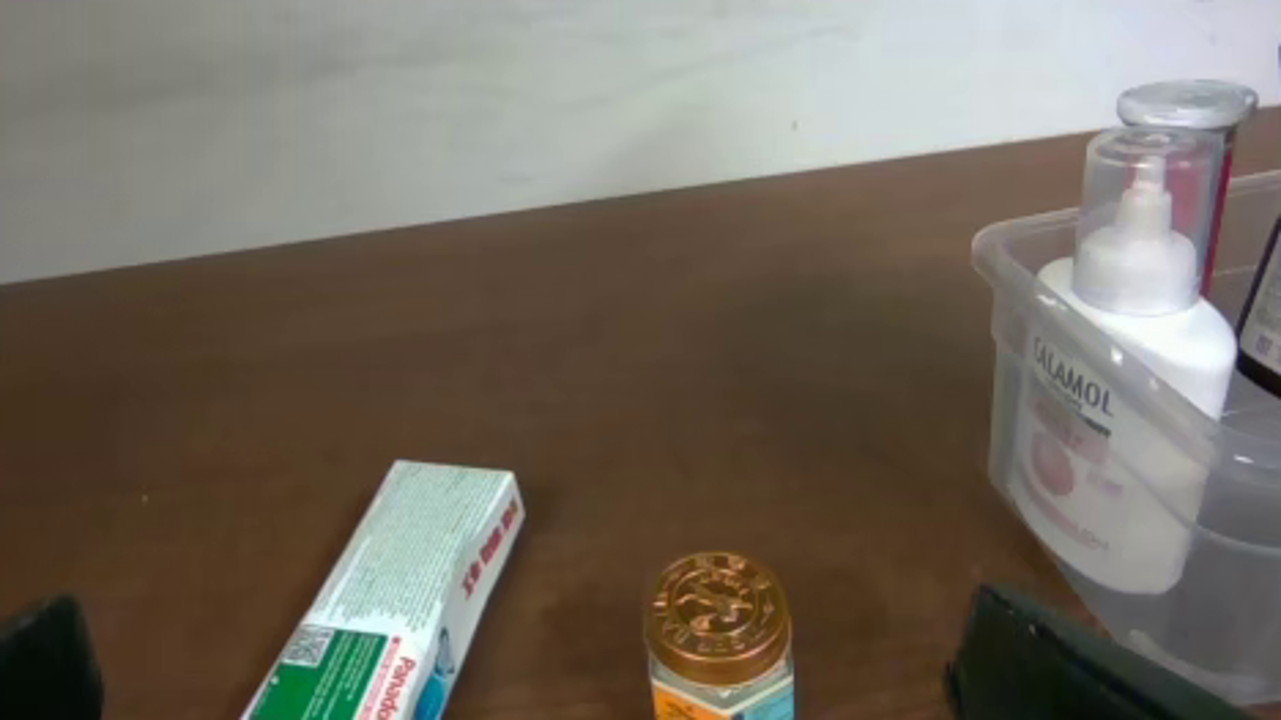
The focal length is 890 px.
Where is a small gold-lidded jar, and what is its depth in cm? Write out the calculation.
Pixel: (715, 609)
Endpoints: (649, 666), (788, 658)
Size in the image = sqrt((788 - 649)^2 + (666 - 658)^2) = 139 px
Physical size ≈ 3.7 cm
Distance from the camera = focal length * physical size / size in the image = 890 * 3.7 / 139 = 23.7 cm
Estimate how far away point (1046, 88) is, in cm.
58.0
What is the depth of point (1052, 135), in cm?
59.5
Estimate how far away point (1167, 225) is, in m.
0.244
